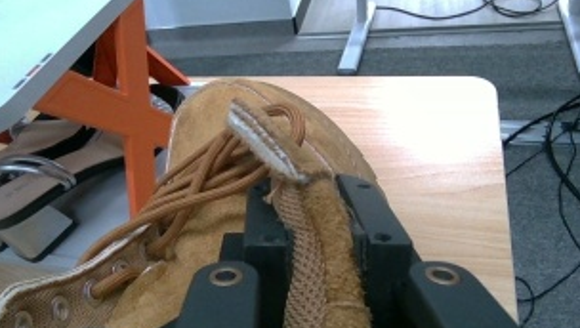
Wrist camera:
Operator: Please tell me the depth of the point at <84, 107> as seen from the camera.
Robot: 11.0 inches.
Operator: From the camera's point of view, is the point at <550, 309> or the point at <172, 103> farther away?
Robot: The point at <550, 309>.
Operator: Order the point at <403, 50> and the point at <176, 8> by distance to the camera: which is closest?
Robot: The point at <403, 50>.
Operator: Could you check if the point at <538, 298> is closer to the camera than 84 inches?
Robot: Yep.
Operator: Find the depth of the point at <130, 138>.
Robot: 12.8 inches.
